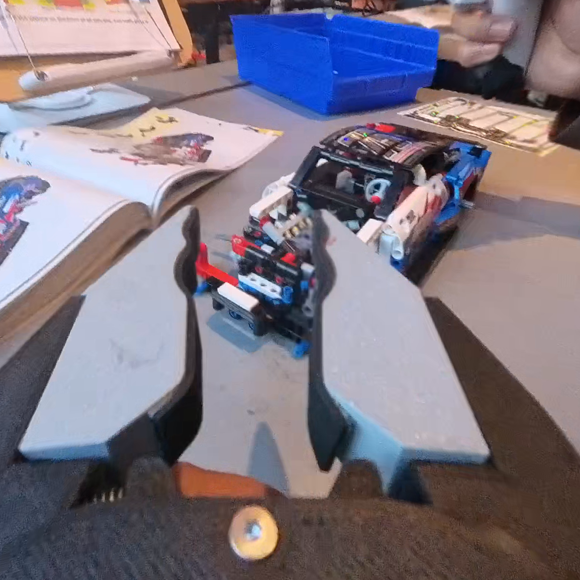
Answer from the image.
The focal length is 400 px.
Give me the depth of the spot at 509,30.
Answer: As far as I can tell, the spot at 509,30 is 0.281 m from the camera.
Which sits closer to the camera, the sticker sheet near 480,124 or the partly built lego car near 365,202, in this frame?
Answer: For the sticker sheet near 480,124 versus the partly built lego car near 365,202, closer to the camera is the partly built lego car.
Depth estimate for the grey table near 532,291, please.
Answer: In this image, the depth of the grey table near 532,291 is roughly 0.294 m.
Give me the range from the camera to the spot at 82,266.
Answer: The spot at 82,266 appears at a camera distance of 0.259 m.
